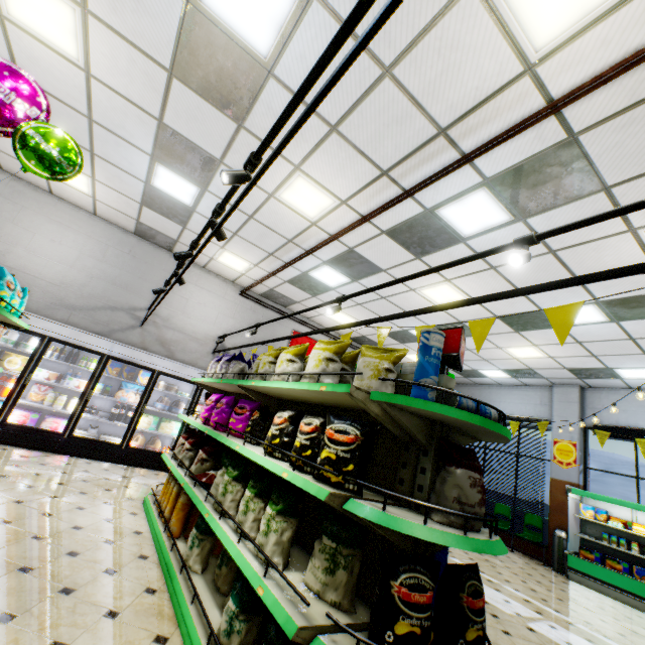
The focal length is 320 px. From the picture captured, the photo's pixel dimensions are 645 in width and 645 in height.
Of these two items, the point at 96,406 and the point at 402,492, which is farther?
the point at 96,406

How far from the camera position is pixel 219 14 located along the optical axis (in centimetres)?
307

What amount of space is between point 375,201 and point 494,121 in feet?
5.93

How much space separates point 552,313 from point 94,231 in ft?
29.9

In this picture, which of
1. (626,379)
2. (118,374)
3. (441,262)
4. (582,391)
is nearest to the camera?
(441,262)

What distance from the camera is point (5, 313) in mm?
3240

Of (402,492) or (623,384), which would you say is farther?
(623,384)

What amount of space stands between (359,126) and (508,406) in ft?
36.2

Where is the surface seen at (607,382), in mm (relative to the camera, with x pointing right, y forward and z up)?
(7890, 8938, -1662)

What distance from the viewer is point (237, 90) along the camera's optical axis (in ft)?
12.3

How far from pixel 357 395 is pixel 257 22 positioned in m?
3.55

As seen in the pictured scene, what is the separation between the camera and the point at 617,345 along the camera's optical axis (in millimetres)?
6887

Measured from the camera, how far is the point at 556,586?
6828mm

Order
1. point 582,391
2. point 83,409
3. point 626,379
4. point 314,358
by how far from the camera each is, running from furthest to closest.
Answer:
point 582,391 → point 626,379 → point 83,409 → point 314,358

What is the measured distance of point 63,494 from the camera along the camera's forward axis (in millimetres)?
4312

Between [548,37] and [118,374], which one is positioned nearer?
[548,37]

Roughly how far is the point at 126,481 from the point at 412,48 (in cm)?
728

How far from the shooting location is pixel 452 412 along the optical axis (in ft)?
5.60

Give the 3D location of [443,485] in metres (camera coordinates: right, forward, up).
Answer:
(0.68, 1.81, -0.91)

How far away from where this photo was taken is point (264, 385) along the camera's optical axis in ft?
9.49

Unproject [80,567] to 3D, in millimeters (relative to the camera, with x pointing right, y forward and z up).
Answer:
(-2128, 2832, -2155)

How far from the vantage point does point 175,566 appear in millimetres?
2986

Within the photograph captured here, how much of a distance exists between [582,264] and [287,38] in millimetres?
5001
